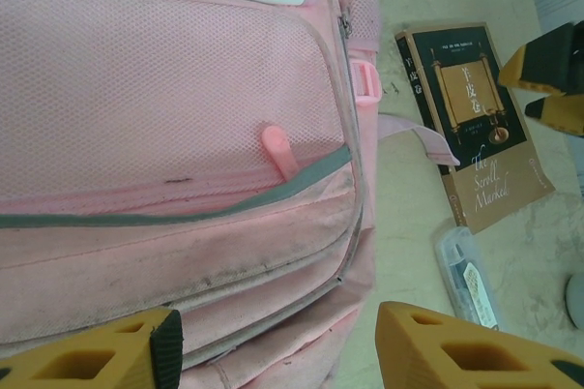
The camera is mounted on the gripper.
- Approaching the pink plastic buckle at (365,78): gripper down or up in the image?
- up
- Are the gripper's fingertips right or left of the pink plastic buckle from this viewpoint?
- left
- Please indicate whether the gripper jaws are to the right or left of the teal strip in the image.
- left
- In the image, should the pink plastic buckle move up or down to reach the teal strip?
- down
